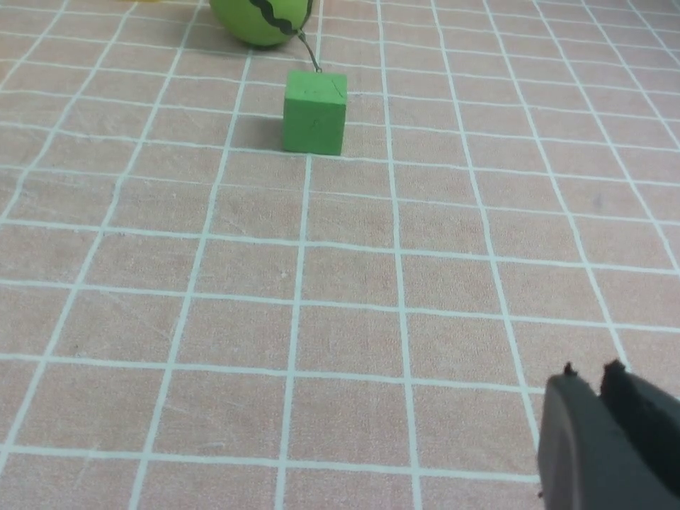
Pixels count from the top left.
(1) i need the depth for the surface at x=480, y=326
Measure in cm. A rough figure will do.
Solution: ~29 cm
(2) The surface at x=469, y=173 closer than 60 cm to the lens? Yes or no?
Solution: Yes
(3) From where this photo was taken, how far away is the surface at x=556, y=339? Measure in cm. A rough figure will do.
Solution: ~29 cm
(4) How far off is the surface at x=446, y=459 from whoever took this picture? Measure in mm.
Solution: ~241 mm
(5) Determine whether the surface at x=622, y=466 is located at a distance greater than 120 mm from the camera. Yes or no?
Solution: No
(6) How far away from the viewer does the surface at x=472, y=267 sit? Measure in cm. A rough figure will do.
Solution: ~32 cm
